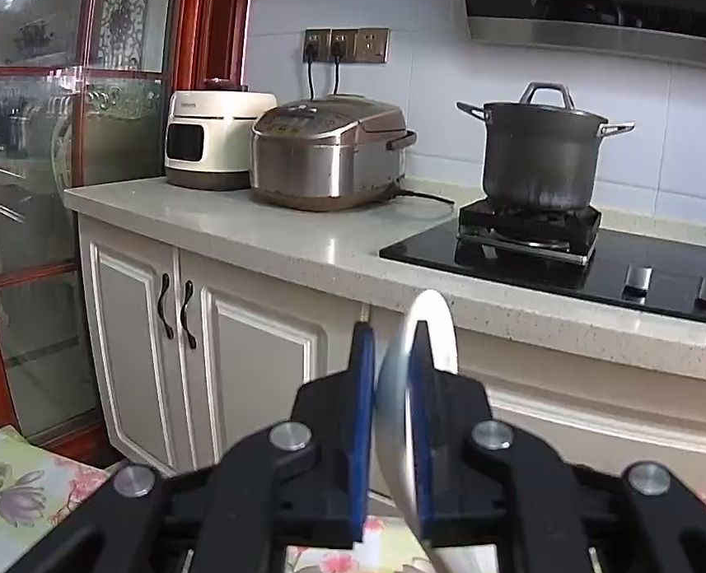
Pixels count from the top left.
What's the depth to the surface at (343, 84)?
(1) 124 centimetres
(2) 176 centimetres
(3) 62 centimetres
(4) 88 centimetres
(1) 124 centimetres
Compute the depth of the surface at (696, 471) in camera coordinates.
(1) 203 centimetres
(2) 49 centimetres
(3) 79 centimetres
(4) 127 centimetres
(2) 49 centimetres
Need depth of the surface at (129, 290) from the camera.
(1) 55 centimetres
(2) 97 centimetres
(2) 97 centimetres
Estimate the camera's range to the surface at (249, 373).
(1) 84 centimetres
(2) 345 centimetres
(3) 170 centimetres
(1) 84 centimetres
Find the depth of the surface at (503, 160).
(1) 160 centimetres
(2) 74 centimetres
(2) 74 centimetres
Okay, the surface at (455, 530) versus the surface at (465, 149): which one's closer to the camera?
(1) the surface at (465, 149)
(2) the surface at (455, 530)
(2) the surface at (455, 530)
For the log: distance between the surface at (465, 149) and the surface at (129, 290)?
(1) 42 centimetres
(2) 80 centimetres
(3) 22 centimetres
(2) 80 centimetres
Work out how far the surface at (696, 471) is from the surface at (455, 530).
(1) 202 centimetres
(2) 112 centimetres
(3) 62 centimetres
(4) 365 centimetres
(3) 62 centimetres
